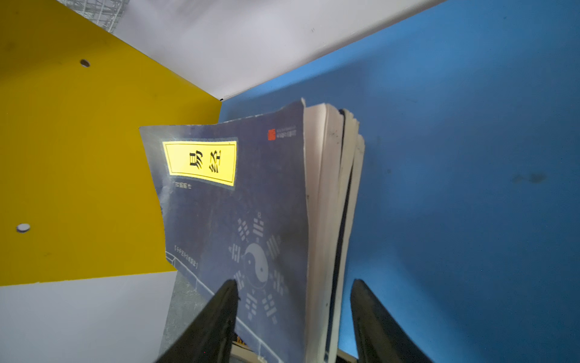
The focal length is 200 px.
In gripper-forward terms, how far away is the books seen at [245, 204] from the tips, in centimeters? Around 4.1 centimeters.
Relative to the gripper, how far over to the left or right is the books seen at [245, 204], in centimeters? Left: 2.7 centimeters.
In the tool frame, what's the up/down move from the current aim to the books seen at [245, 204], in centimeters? Up: 1.7 centimeters.
